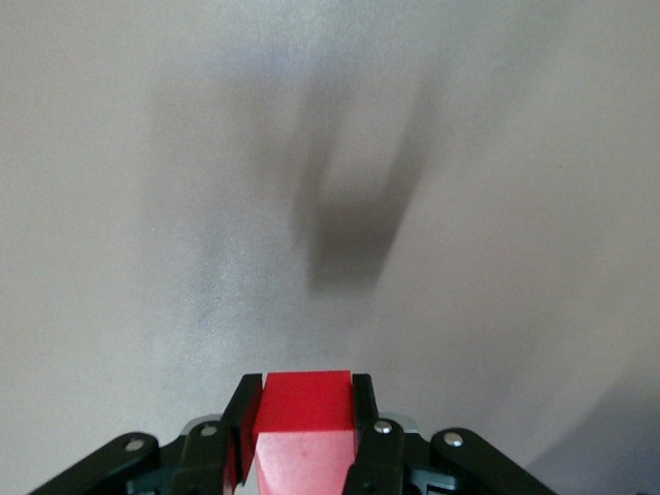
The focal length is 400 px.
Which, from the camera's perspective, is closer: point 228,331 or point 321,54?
point 321,54

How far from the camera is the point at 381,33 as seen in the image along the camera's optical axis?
0.555ft

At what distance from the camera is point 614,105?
0.615 ft

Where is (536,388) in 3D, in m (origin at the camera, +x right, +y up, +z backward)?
(0.136, -0.092, -0.263)

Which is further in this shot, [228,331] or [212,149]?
[228,331]

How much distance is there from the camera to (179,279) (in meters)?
0.21

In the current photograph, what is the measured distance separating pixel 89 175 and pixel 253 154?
0.256 ft

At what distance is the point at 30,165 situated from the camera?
18.3cm

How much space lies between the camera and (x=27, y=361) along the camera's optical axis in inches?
9.00

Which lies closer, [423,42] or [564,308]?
[423,42]

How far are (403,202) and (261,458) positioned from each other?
131 mm

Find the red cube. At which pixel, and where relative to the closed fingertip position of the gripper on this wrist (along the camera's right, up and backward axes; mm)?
(304, 414), offset (1, 1, 23)

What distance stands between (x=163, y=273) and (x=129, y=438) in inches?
4.49

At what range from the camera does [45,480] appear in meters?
0.27

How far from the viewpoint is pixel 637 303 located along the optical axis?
0.779 ft

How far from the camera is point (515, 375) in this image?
25.6 cm

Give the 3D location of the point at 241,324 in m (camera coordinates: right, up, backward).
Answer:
(-0.051, -0.043, -0.227)

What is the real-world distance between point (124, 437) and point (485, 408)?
0.23 meters
